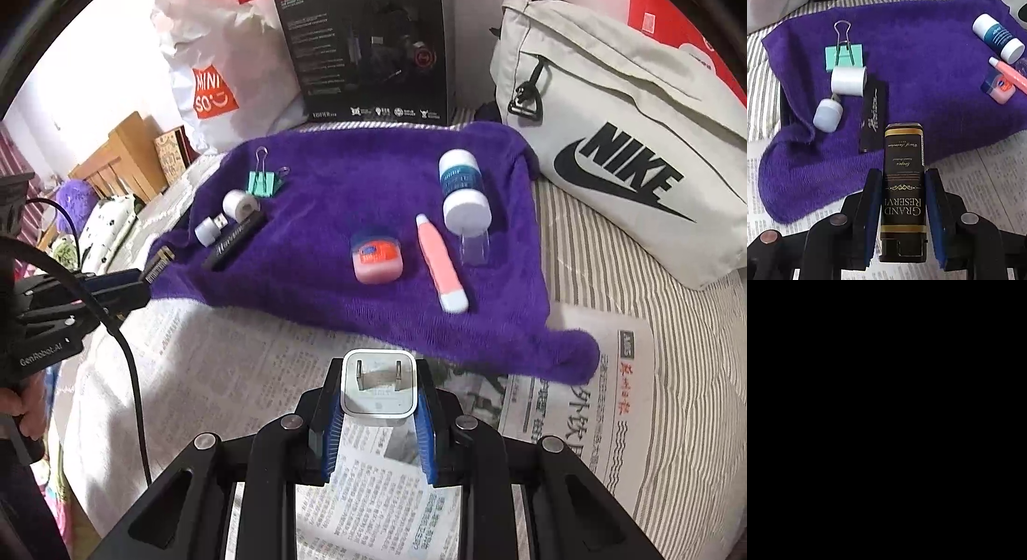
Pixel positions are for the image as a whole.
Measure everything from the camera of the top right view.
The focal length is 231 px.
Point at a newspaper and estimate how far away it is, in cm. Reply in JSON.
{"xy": [1011, 194], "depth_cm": 19.1}
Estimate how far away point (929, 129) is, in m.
0.22
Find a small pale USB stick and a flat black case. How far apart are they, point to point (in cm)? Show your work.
Small pale USB stick: at (828, 114), depth ≈ 19.2 cm
Flat black case: at (873, 115), depth ≈ 20.6 cm
Offset in the image plane ≈ 3.8 cm
Depth offset = 20.6 - 19.2 = 1.4 cm
Distance = sqrt(offset in the image plane^2 + depth offset^2) = sqrt(3.8^2 + 1.4^2) = 4.0 cm
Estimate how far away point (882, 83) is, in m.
0.23
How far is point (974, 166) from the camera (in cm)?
20.6
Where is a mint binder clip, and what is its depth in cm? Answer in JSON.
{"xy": [844, 53], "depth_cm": 24.2}
